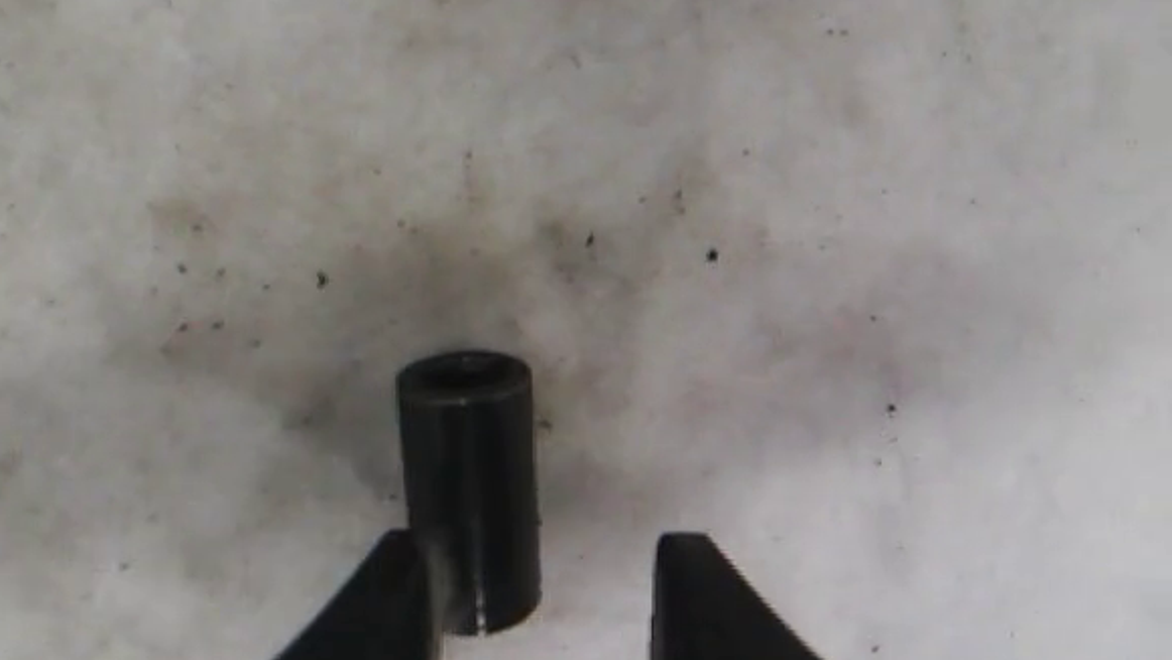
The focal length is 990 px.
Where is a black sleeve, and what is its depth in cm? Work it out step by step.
Pixel: (471, 487)
Opposite edges: (461, 350), (483, 631)
Size in the image = √((483 - 461)² + (631 - 350)²) = 282 px
Real size ≈ 3.7 cm
Distance from the camera = focal length · real size / size in the image = 990 · 3.7 / 282 = 13.0 cm
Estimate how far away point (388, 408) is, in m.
0.14
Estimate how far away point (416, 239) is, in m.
0.13
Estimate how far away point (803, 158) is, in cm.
14.5
